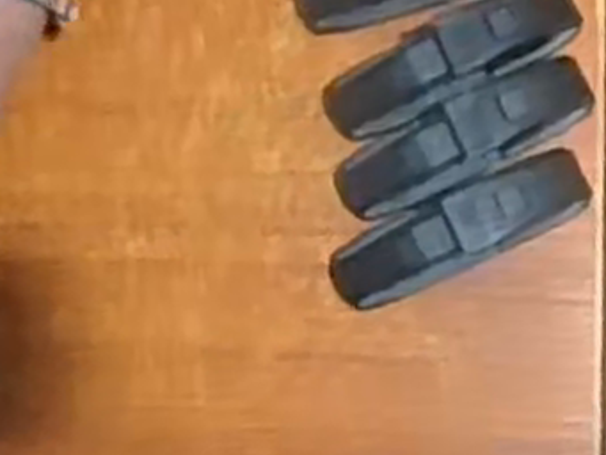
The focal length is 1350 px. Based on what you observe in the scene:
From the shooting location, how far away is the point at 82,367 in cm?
40.1

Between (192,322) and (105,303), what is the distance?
2.7cm

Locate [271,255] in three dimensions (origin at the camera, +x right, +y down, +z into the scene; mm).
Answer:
(-9, 8, 398)

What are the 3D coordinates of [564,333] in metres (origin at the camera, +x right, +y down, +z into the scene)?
(0.077, 0.031, 0.389)

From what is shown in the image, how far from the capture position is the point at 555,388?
388 millimetres

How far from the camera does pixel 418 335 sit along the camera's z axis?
0.392 meters

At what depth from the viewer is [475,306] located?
0.392 metres

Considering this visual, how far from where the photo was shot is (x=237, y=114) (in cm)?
40.5

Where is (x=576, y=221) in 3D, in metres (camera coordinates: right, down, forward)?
(0.081, -0.002, 0.392)

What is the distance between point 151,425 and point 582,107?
15.7 cm

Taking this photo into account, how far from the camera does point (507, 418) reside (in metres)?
0.388

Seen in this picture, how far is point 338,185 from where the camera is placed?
39.6cm

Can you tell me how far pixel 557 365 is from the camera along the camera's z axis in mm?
389

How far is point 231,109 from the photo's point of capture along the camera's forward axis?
40.5 cm
